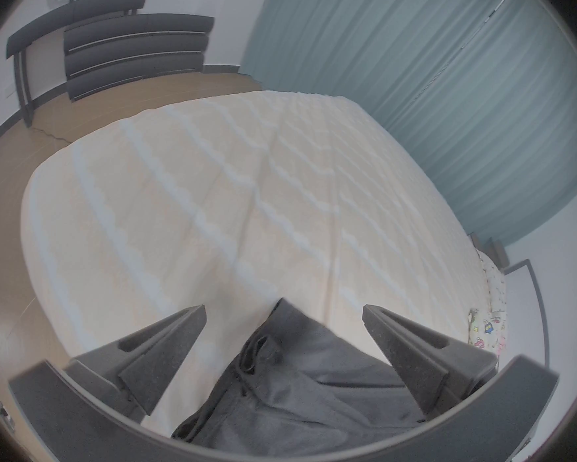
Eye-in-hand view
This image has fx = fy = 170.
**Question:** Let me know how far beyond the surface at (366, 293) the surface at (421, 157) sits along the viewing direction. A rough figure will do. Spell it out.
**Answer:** ninety centimetres

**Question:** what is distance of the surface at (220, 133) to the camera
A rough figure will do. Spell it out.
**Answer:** twenty-three centimetres

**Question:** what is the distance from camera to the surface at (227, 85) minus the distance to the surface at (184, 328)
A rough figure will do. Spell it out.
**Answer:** one hundred sixteen centimetres

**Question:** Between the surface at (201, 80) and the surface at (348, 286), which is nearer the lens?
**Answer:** the surface at (348, 286)

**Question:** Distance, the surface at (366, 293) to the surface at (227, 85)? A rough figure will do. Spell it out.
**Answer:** one hundred eighty-seven centimetres

